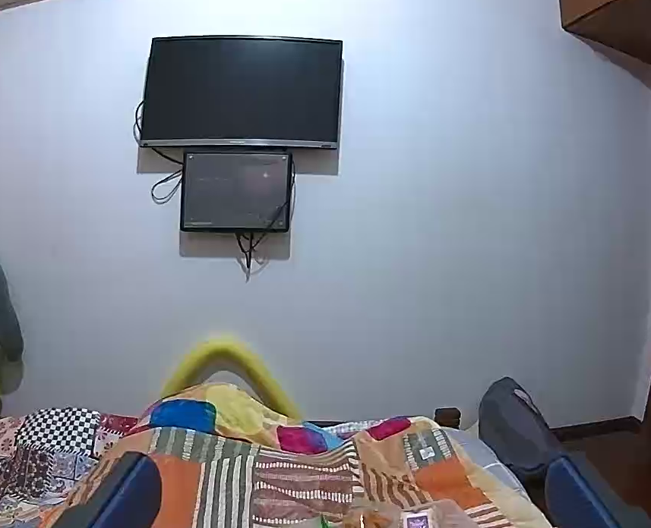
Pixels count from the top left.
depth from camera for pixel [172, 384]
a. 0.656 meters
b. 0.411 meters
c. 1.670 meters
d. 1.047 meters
c. 1.670 meters

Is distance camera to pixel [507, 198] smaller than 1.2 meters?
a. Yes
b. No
b. No

